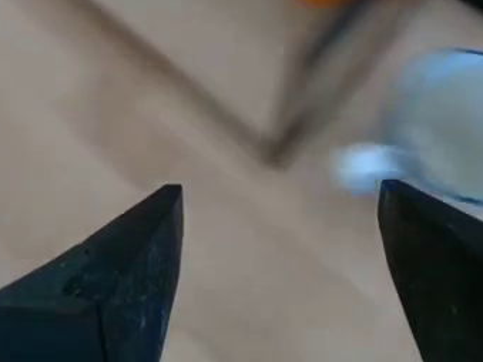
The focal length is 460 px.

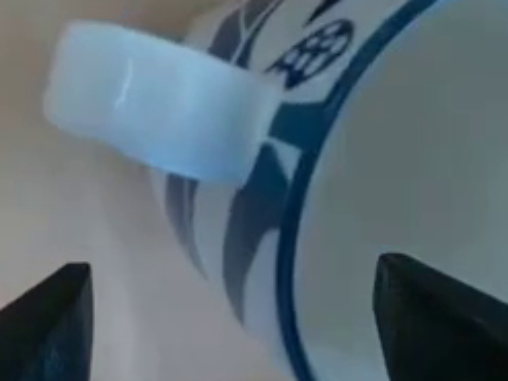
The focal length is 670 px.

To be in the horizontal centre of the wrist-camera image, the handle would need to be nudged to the right.
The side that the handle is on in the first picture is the right.
